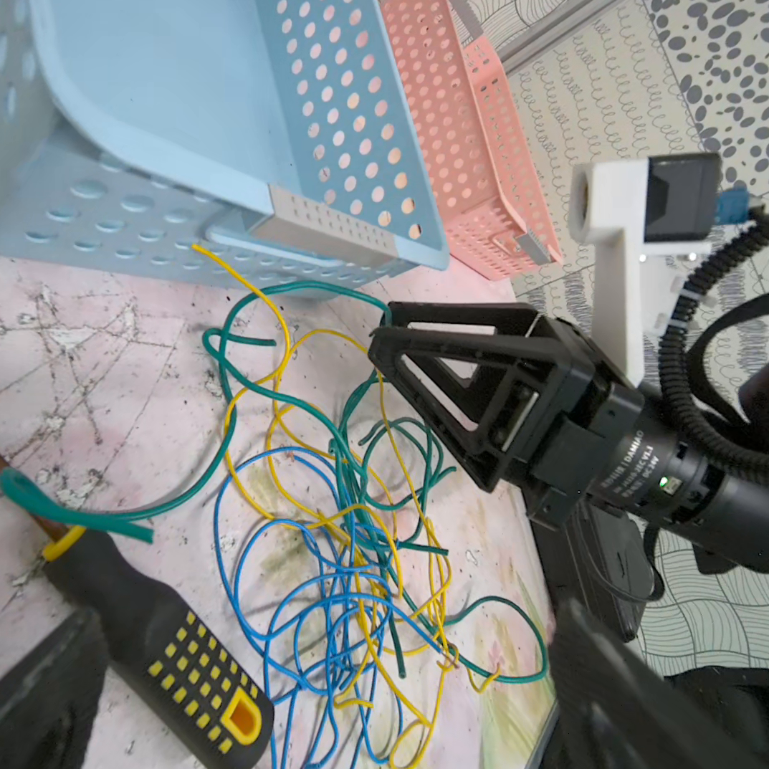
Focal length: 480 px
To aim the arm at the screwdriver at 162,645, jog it 5.0 centimetres to the left and 4.8 centimetres down.
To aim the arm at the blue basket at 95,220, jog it 7.5 centimetres to the left and 5.6 centimetres up.
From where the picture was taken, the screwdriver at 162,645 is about 14.5 centimetres away.
